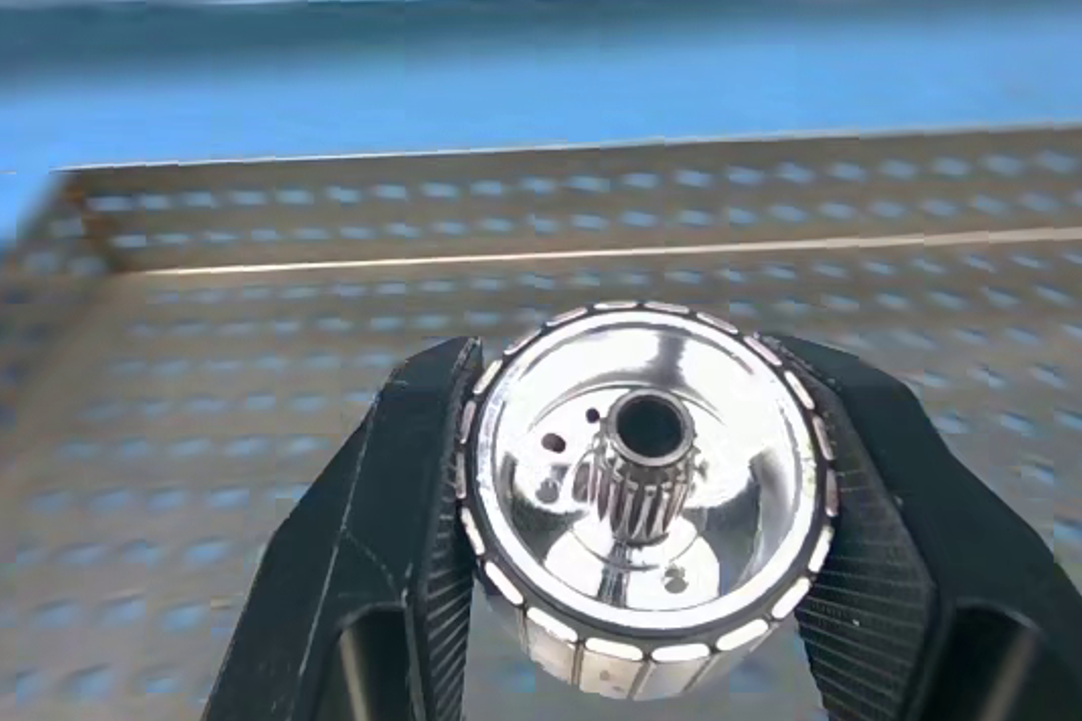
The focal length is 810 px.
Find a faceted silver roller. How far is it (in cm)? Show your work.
Pixel: (649, 485)
Edge pixels: (559, 316), (732, 662)
Apparent size = sqrt((732 - 559)^2 + (662 - 316)^2) = 387 px
True size: about 3.8 cm
Depth = focal length * true size / apparent size = 810 * 3.8 / 387 = 8.0 cm
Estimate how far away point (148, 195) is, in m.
0.291
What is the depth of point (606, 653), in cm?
6.9
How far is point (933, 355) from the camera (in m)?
0.264
